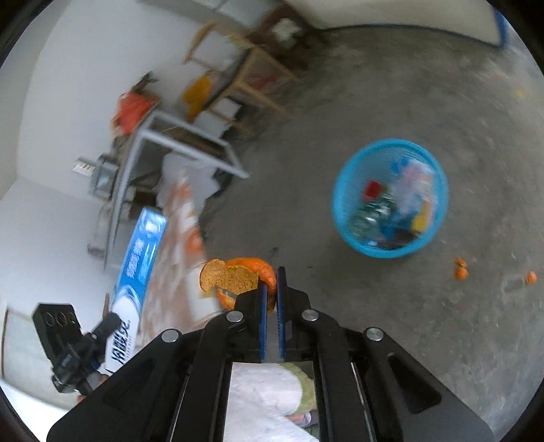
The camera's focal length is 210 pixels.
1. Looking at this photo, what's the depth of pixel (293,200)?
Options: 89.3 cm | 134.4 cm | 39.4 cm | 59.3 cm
89.3 cm
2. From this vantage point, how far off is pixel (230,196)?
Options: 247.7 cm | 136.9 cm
136.9 cm
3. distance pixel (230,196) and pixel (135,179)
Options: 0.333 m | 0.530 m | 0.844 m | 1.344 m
1.344 m
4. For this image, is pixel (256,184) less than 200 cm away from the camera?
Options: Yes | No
Yes
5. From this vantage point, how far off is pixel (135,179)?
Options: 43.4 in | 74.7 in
74.7 in
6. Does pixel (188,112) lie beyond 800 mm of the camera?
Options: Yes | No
Yes
